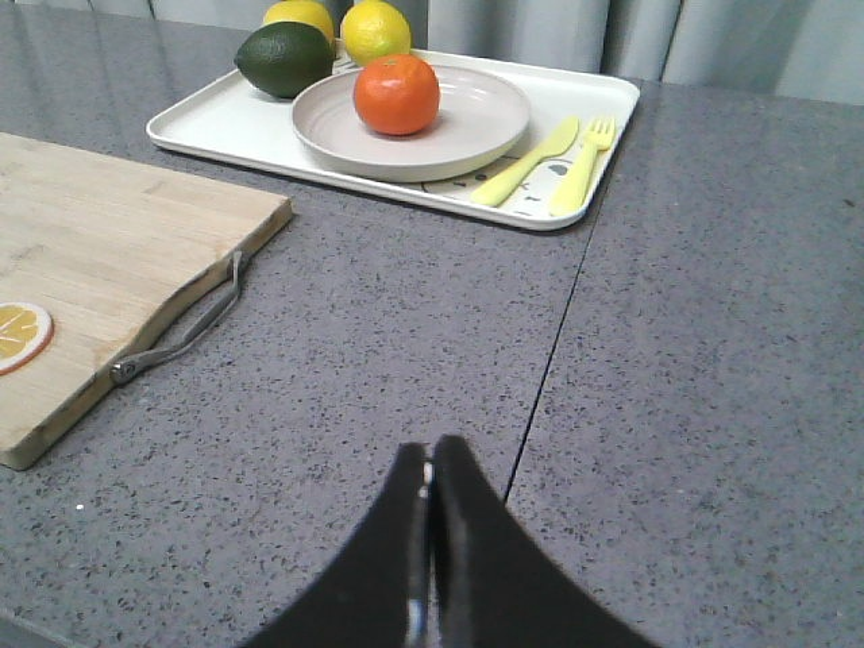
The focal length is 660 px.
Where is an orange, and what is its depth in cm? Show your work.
Position in the image: (397, 93)
Edges: (354, 94), (439, 94)
Size in pixels = 439 − 354 = 85 px
Actual size ≈ 6.9 cm
Depth = focal length × actual size / size in pixels = 660 × 6.9 / 85 = 53.6 cm
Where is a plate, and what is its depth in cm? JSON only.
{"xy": [483, 114], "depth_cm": 58.9}
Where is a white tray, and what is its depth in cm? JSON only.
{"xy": [230, 122], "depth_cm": 59.5}
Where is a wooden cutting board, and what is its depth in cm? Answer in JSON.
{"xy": [115, 243], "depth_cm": 42.9}
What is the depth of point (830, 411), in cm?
33.7
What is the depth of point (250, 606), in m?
0.265
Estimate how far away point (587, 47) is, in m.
0.674
